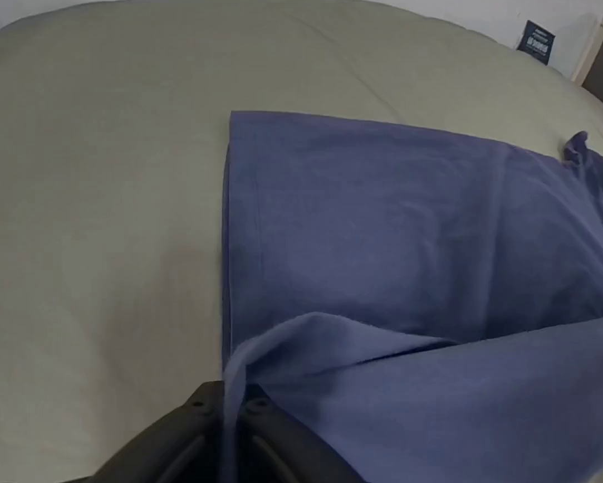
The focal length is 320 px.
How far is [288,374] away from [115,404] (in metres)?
0.091

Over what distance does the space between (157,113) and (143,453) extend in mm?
280

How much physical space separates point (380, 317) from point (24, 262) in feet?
0.770

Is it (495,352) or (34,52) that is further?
(34,52)

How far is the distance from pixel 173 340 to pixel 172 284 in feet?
0.111

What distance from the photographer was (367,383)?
0.462 feet

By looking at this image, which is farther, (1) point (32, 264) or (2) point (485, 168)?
(2) point (485, 168)

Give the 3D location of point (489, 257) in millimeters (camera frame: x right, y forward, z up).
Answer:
(143, 215, -10)

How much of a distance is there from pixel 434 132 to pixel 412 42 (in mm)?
334

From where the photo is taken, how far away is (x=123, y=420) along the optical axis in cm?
12.3

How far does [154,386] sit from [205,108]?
0.239 metres

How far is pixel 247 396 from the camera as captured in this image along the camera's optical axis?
0.331 ft

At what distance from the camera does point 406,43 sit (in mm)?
474

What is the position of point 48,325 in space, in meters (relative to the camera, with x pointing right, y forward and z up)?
(-0.146, 0.139, -0.050)

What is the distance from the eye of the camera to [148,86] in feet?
0.927

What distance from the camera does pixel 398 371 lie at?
14.6cm

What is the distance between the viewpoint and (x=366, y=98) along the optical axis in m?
0.319

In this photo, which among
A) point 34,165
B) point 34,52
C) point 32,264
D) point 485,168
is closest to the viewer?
point 32,264

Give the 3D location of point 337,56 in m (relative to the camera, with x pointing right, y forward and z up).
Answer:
(0.058, 0.378, 0.244)

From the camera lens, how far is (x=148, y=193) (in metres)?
0.204

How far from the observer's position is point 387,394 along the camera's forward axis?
0.139 meters

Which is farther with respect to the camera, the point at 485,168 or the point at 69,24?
the point at 69,24

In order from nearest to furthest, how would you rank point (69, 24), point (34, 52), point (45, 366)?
point (45, 366), point (34, 52), point (69, 24)
